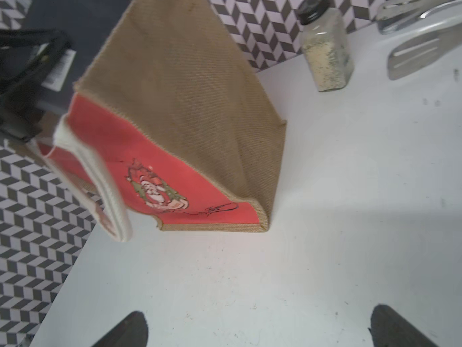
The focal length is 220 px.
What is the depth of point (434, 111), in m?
0.249
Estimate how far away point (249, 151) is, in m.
0.283
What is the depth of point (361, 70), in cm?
34.3
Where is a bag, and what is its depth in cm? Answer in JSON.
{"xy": [171, 131], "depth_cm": 19.5}
